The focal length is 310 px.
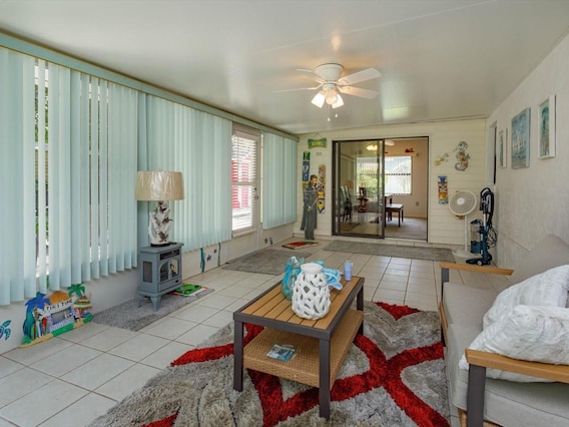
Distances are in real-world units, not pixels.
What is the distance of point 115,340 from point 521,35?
13.7 feet

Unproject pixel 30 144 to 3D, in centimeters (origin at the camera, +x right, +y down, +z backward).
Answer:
(-203, -55, -252)

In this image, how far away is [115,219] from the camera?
3.19 meters

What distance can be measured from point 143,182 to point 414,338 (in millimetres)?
2884

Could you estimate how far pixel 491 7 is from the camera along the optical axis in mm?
2062

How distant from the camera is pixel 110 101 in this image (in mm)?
3126

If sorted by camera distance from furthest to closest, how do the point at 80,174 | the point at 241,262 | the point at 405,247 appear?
the point at 405,247
the point at 241,262
the point at 80,174

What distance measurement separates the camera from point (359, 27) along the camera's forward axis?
232 cm

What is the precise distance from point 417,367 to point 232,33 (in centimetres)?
281

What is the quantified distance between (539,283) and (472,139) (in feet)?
17.0

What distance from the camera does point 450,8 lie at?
6.80 ft

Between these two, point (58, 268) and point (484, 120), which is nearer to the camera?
point (58, 268)

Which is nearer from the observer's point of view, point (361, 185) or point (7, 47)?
point (7, 47)

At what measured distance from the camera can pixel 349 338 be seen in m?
2.09

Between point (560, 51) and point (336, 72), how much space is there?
6.14ft

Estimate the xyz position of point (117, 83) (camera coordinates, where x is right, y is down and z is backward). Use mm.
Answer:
(-1694, -1319, -3176)

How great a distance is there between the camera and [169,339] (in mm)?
2572

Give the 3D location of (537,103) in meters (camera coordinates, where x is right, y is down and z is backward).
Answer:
(2.53, -1.10, -3.04)

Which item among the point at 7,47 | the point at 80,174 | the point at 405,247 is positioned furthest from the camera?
the point at 405,247

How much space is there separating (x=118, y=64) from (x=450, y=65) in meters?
3.30

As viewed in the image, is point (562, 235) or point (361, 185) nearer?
point (562, 235)

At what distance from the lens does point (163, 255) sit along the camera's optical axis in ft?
10.7

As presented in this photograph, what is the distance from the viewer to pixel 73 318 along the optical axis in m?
2.82
